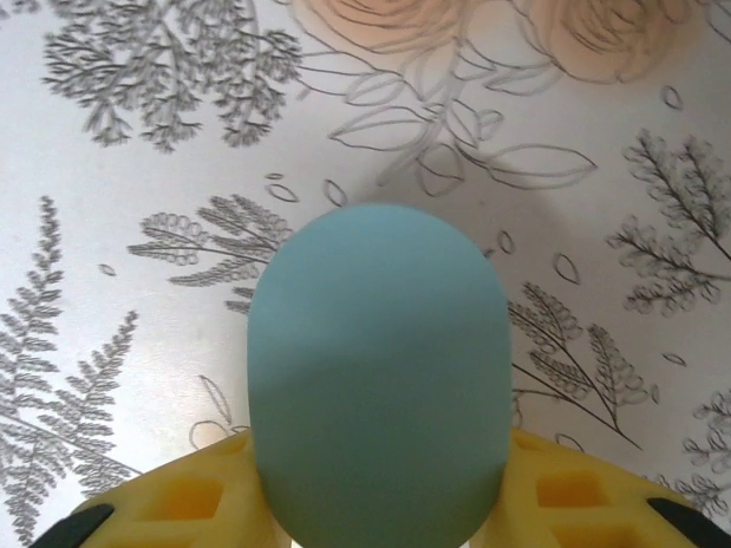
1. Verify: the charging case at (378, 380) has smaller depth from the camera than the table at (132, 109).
yes
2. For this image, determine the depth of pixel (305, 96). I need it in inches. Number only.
3.4
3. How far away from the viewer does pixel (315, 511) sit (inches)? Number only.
2.8
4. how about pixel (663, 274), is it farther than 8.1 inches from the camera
no
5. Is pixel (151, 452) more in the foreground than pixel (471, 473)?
no
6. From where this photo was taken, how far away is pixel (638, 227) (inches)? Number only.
3.5
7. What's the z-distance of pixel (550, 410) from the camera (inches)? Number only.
3.7
